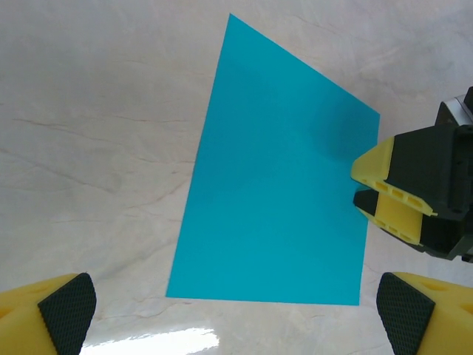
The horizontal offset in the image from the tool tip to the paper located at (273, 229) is 1.2 in right.
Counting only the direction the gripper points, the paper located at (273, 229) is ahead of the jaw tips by 4.5 in.
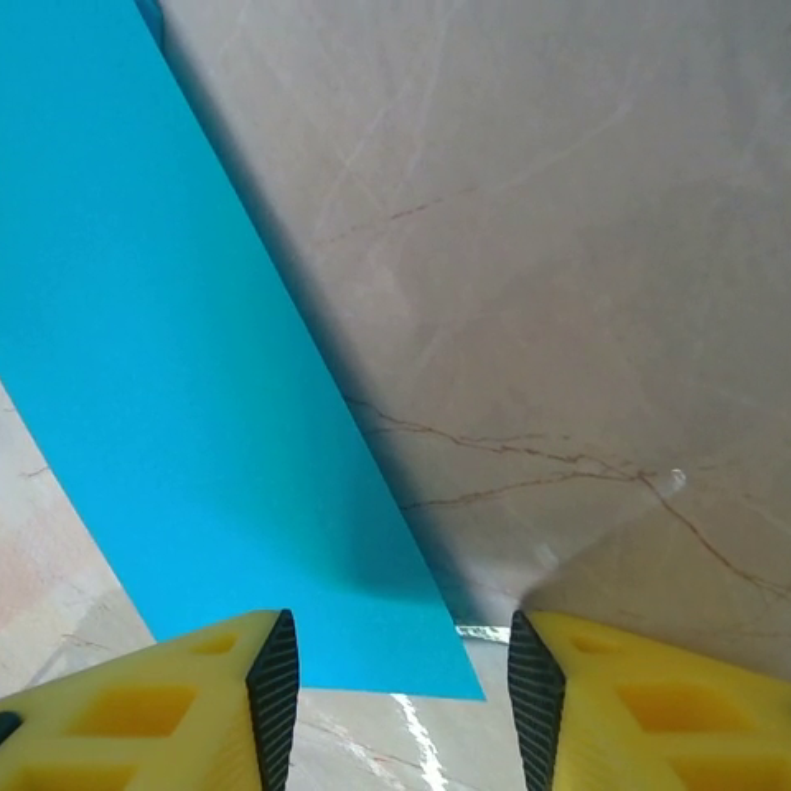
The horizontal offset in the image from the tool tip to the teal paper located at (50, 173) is 2.2 in left.
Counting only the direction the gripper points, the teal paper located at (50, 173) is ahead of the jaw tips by 1.5 in.
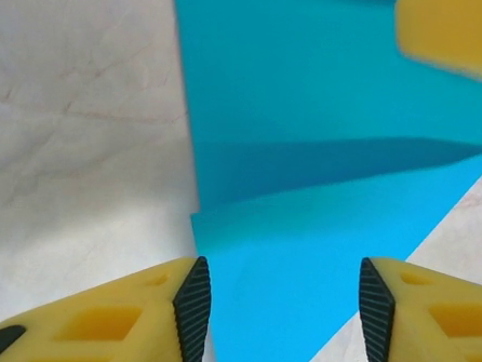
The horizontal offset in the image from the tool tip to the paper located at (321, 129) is 0.6 in right.
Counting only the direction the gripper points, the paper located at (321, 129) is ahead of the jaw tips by 2.7 in.
